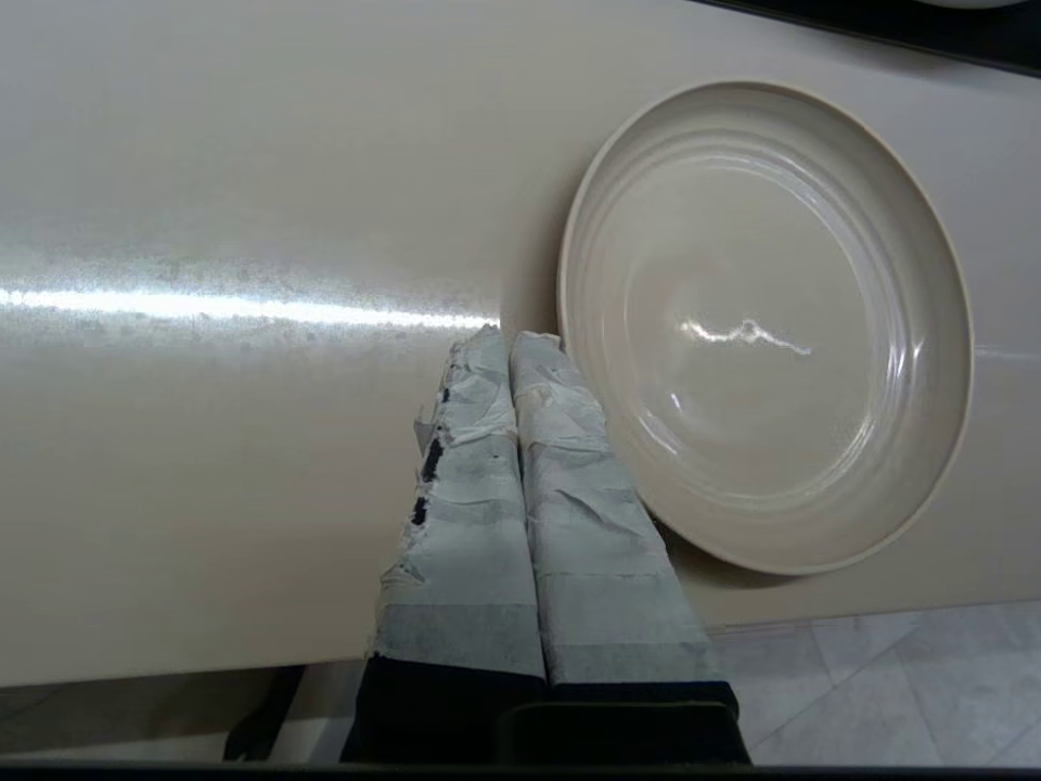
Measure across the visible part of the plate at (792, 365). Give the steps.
True span ≈ 19.7 cm
Opposite edges: (661, 100), (882, 547)
Apparent span = √((882 - 661)² + (547 - 100)²) = 499 px
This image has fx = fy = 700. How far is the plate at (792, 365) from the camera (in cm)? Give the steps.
Depth = focal length · true span / apparent span = 700 · 19.7 / 499 = 27.6 cm
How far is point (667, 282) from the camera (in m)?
0.28
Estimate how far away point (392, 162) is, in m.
0.26
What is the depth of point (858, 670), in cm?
127.1
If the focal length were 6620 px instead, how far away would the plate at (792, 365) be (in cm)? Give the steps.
Depth = focal length · true span / apparent span = 6620 · 19.7 / 499 = 261.4 cm
